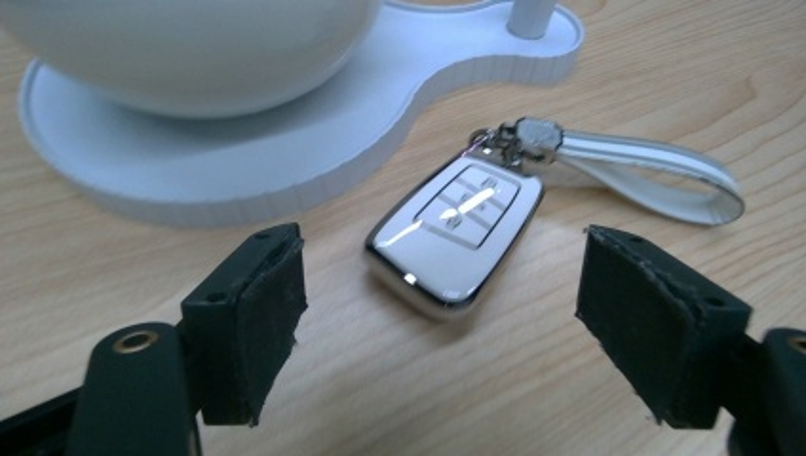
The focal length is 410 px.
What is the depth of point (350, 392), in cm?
12.4
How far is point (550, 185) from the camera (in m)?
0.173
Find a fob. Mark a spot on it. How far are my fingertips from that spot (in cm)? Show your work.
Where the fingertips would meet: at (438, 255), depth ≈ 11.4 cm
Fob: at (440, 242), depth ≈ 13.3 cm
Forward = object depth − fingertip depth = 13.3 − 11.4 = 1.9 cm
Right of the fingertips ≈ 0.2 cm
Down from the fingertips ≈ -0.3 cm
Distance = √(forward² + right² + down²) = √(1.9² + 0.2² + (-0.3)²) = 1.9 cm
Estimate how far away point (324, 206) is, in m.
0.162
